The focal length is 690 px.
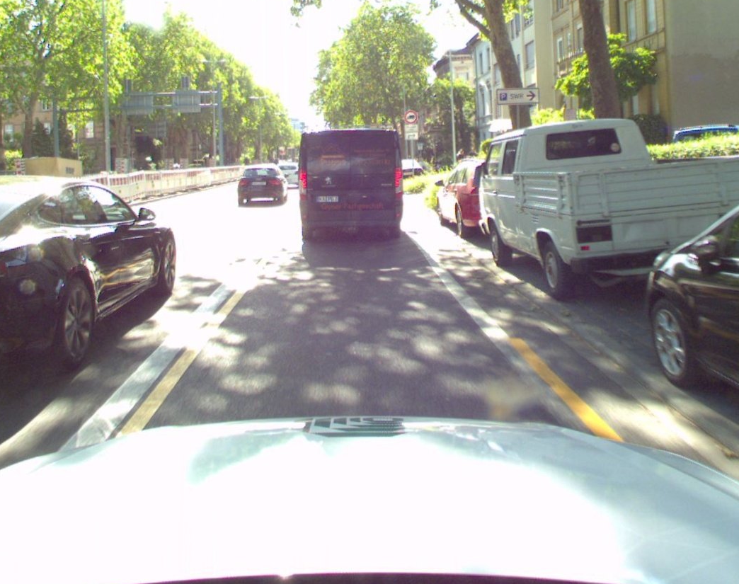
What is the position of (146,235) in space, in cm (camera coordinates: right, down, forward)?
(-241, -60, 729)

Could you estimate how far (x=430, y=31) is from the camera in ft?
223

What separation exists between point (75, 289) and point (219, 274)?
4.16m

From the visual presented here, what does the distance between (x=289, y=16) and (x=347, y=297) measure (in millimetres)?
15389

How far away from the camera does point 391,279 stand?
8.91 meters

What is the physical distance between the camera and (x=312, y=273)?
9223 mm

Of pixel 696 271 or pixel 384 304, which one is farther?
pixel 384 304

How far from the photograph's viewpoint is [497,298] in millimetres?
7716

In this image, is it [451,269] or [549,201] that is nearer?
[549,201]

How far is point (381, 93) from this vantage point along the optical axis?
67.7 meters

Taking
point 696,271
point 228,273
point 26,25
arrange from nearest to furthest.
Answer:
point 696,271, point 228,273, point 26,25

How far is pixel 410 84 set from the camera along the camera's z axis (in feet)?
212

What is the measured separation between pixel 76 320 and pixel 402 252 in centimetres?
744

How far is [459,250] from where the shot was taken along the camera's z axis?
11.7 meters

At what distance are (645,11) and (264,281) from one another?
27.2 meters

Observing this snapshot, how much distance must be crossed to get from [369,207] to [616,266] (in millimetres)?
6652

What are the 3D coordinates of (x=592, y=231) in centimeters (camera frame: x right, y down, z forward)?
(209, -58, 660)

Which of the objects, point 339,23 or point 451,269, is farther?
point 339,23

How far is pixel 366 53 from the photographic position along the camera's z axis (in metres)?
66.6

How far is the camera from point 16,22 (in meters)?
36.3

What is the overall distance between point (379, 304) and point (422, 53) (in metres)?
60.1

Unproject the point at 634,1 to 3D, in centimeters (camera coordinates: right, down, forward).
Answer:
(1227, -1321, 3050)

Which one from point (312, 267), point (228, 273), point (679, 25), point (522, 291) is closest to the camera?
point (522, 291)
